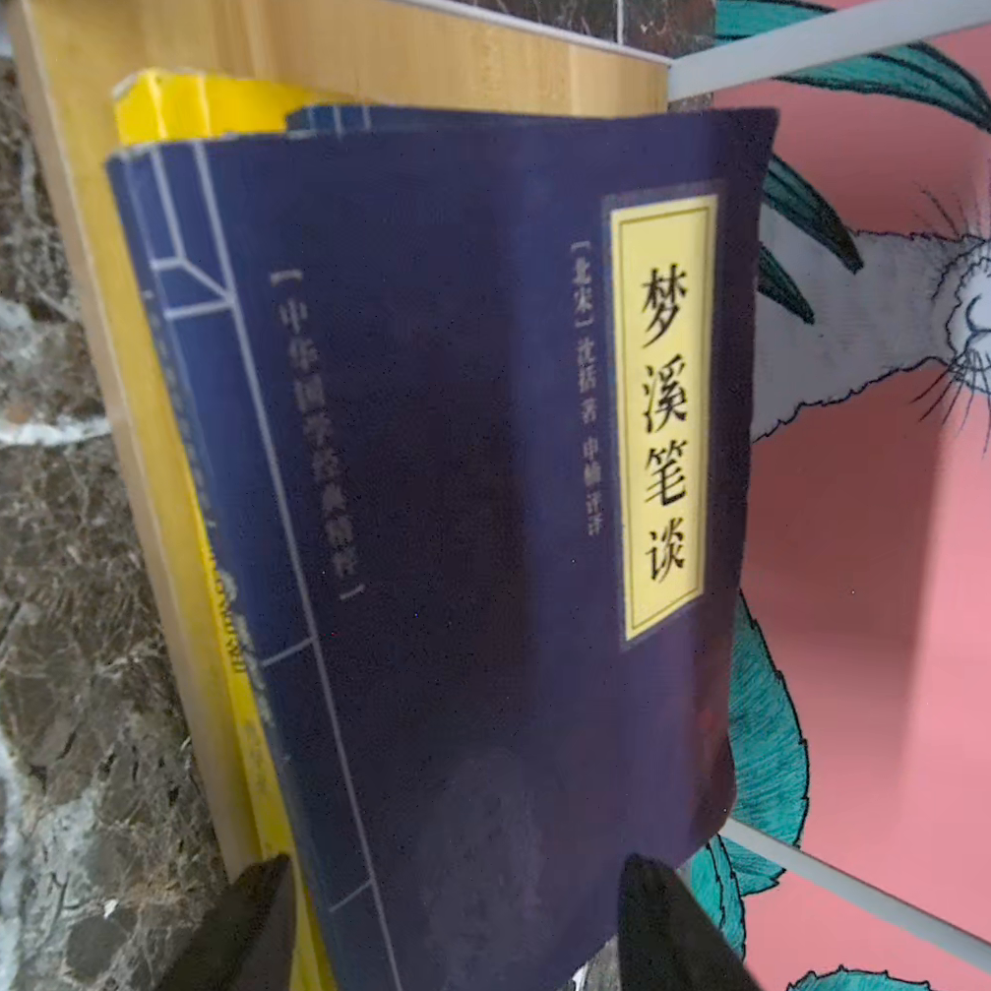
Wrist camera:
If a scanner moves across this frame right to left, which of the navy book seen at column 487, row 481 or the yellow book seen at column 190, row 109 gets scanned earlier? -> the navy book
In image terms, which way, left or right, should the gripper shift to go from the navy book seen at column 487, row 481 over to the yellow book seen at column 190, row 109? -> left
